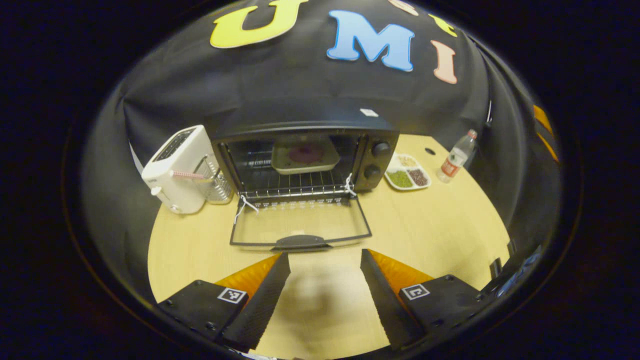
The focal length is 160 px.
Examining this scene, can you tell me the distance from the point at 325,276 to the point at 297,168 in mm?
261

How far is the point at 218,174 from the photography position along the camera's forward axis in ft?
1.025

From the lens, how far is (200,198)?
0.349 m

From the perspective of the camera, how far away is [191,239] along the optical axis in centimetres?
28.5

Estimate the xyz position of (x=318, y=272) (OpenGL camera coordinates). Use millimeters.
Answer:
(-3, -191, -259)

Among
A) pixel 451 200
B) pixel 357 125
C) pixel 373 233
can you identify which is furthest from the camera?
pixel 451 200

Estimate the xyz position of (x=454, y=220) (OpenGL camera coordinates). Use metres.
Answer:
(0.386, -0.120, -0.329)

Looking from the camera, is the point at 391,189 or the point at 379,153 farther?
the point at 391,189

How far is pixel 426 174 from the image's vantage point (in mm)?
439

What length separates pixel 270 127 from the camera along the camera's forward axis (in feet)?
0.797

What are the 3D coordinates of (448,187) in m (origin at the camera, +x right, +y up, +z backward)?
(0.437, -0.016, -0.419)

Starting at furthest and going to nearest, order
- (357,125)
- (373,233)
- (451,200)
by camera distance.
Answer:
(451,200) > (373,233) > (357,125)

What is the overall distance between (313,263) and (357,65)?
0.676m

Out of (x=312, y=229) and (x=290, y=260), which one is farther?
(x=312, y=229)

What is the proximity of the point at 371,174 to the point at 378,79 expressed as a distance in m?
0.448

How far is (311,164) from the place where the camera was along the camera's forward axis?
0.360 meters

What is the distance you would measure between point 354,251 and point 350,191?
142 mm

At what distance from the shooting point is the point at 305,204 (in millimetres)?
370

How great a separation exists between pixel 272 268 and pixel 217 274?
10.32 inches

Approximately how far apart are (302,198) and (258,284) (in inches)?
10.65

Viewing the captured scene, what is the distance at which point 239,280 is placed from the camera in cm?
8.4

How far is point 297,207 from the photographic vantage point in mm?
364

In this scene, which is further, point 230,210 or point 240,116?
point 230,210
